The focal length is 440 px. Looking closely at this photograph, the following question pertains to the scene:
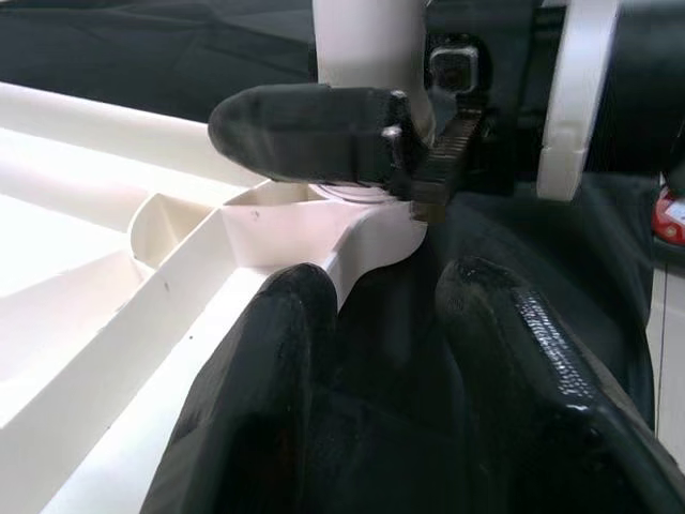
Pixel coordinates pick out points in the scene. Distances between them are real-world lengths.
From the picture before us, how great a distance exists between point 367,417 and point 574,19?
0.119 meters

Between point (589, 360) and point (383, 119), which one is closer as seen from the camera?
point (589, 360)

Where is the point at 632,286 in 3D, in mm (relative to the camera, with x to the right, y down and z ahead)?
(122, 13, 186)

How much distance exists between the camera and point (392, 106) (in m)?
0.101

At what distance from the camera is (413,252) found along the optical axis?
184mm

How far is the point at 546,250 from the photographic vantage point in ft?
0.655

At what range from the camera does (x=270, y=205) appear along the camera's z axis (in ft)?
0.549

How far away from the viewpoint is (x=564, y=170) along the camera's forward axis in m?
0.104

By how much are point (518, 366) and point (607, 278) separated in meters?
0.154

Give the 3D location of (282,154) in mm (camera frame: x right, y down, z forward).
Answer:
(-17, -26, 115)

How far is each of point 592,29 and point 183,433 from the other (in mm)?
108

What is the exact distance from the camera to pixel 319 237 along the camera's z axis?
15.8 centimetres

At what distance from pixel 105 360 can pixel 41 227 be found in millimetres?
110

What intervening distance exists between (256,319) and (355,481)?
0.079 metres

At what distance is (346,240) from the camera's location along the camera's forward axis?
0.147m

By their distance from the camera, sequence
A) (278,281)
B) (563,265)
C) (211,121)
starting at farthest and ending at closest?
(563,265), (211,121), (278,281)

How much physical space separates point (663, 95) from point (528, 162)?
30 mm

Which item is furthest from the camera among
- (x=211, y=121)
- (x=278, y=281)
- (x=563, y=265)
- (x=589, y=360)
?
(x=563, y=265)

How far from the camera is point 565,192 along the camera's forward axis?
10.8 cm

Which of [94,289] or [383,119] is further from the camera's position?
[94,289]

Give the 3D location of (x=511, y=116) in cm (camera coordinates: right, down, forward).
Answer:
(4.1, -3.4, 10.8)

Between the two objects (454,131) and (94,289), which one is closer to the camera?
(454,131)

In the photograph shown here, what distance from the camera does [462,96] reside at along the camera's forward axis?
110mm
